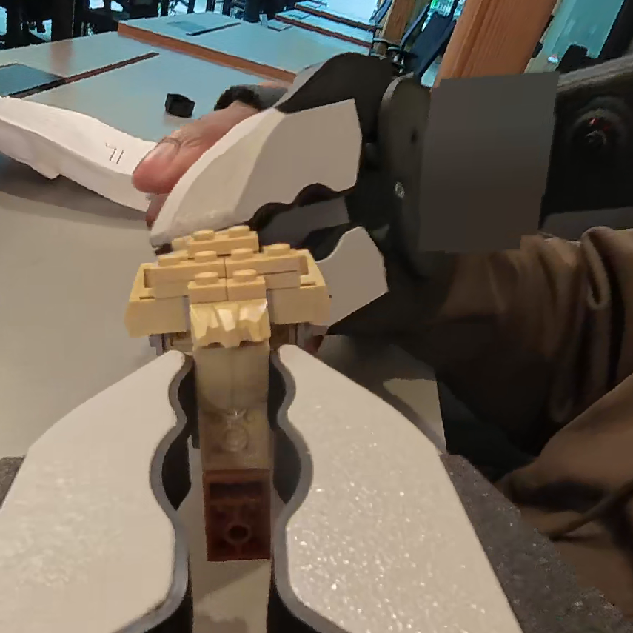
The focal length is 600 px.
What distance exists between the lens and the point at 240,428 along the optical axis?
0.126m

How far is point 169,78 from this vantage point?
1368mm

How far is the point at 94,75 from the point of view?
1.194 metres

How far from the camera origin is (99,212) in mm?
446

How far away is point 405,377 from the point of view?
36.8cm

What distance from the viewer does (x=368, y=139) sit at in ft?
0.740

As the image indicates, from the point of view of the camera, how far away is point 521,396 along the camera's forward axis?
1.314 ft
